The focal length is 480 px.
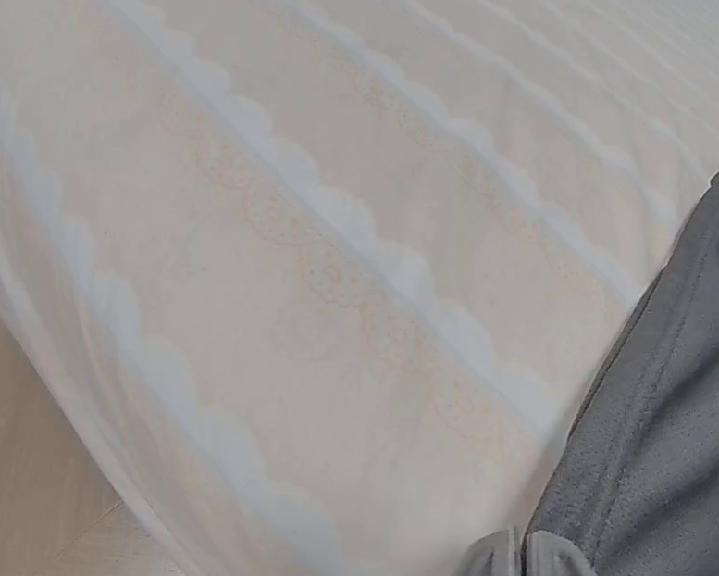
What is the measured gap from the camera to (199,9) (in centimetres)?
22.2

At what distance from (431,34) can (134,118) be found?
0.544ft

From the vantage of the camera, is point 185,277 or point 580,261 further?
point 580,261

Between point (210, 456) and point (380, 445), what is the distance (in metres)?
0.046

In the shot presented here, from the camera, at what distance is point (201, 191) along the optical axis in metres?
0.165

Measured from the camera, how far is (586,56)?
0.302 meters

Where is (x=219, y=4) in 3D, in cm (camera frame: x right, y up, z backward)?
(-7.7, 13.8, -22.8)

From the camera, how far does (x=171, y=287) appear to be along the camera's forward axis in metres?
0.148

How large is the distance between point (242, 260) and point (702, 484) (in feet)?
0.539

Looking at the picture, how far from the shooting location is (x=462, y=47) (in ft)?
0.843

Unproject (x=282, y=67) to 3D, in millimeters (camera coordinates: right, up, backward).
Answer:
(-37, 95, -208)

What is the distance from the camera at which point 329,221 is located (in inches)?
6.58

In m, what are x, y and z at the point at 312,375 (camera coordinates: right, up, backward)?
(-0.014, -0.024, -0.139)

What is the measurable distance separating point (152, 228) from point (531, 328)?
0.130 m

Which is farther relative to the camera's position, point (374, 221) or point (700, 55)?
point (700, 55)

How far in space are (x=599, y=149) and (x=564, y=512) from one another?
19.9 cm

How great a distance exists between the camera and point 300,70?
0.687ft

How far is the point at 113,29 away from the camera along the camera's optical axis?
202 mm

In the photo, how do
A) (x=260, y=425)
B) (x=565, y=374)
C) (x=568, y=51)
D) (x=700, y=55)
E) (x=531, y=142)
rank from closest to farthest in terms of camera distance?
(x=260, y=425), (x=565, y=374), (x=531, y=142), (x=568, y=51), (x=700, y=55)

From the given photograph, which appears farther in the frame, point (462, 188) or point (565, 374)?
point (462, 188)

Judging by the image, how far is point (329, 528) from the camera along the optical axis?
12.0 centimetres

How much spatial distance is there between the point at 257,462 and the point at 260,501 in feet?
0.033

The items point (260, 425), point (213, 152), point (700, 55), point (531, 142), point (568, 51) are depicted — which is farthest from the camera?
point (700, 55)
